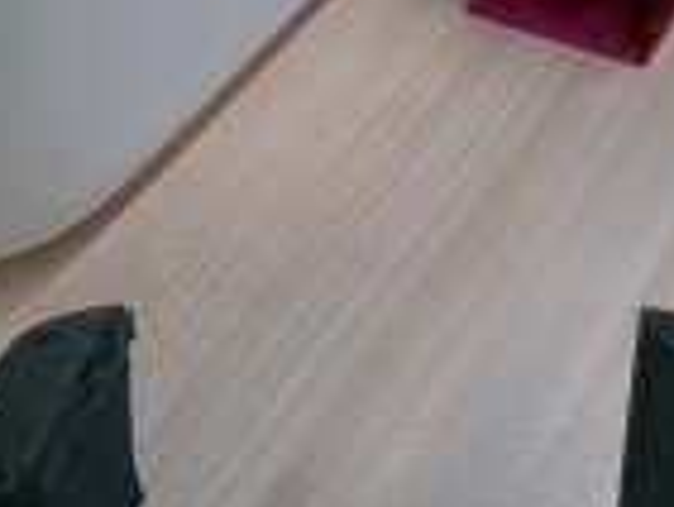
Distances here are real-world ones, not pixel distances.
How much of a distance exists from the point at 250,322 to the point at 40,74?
0.159 feet

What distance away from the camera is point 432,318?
147 millimetres

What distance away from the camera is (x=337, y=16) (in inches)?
6.91

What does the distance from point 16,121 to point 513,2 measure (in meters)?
0.097

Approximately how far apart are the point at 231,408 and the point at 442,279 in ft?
0.121

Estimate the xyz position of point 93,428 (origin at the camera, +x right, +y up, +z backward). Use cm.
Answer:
(-1.9, -1.4, -8.1)

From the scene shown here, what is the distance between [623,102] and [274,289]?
0.069m

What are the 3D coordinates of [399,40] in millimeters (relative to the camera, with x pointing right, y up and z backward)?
(10, 35, -175)

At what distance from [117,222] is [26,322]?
0.79 inches

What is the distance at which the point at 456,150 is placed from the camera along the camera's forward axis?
16.4 centimetres

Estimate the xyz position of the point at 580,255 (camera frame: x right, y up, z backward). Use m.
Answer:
(0.036, -0.001, -0.157)

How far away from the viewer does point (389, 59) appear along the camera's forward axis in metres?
0.172

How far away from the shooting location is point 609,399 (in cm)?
14.4

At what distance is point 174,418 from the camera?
0.438ft

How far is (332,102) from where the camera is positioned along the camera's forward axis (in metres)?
0.166

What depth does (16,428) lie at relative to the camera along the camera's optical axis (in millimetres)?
74

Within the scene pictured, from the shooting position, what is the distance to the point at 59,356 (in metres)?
0.086

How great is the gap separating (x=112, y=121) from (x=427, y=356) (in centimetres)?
5.3
